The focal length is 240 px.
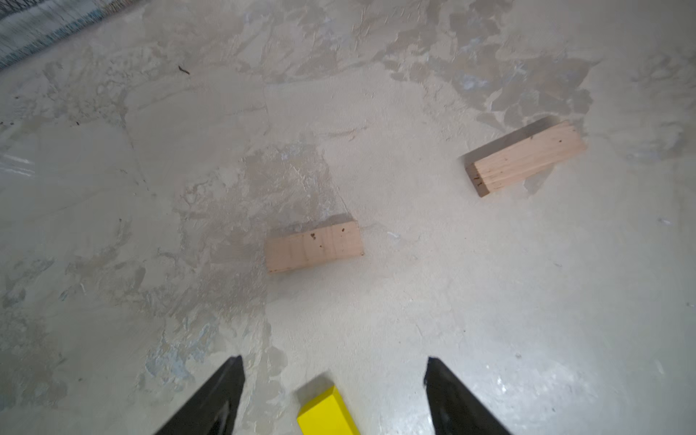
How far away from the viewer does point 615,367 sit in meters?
0.162

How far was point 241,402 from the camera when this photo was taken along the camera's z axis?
0.610 feet

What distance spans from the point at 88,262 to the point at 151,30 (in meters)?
0.232

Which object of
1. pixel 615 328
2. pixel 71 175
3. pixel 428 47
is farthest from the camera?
pixel 71 175

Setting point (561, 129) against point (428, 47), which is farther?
point (428, 47)

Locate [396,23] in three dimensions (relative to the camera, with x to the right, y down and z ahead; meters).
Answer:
(0.059, -0.163, 0.227)

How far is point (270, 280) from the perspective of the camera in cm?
20.0

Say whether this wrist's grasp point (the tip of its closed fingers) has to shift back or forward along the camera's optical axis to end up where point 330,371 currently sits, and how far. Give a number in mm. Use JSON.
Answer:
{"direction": "forward", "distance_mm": 88}

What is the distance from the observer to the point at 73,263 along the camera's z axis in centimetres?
22.5

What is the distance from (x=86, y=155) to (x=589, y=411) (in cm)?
45.8

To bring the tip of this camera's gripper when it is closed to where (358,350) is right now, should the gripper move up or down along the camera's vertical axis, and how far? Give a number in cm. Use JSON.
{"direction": "down", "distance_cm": 4.7}

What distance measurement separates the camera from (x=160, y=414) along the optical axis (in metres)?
0.192

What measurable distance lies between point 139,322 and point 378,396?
0.665 feet

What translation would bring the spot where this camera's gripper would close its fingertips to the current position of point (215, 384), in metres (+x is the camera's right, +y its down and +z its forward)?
(-0.036, -0.001, -0.019)

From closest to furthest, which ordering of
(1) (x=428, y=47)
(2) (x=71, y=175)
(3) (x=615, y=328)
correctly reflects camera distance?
(3) (x=615, y=328)
(1) (x=428, y=47)
(2) (x=71, y=175)

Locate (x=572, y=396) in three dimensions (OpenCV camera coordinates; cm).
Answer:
(15.8, 11.5, 16.2)

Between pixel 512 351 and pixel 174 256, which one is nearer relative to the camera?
pixel 512 351

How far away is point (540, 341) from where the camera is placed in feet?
0.555

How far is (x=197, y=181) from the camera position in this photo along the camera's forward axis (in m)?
0.224

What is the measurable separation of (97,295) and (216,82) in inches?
8.38

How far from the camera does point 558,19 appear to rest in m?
0.208

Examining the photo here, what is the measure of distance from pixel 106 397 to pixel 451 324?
0.280 metres

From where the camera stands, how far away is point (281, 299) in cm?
19.6

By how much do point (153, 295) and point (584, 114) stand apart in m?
0.380

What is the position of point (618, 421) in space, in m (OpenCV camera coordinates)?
(0.183, 0.126, 0.157)

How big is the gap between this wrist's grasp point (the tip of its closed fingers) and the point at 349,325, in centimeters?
9.8

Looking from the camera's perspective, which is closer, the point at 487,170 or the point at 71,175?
the point at 487,170
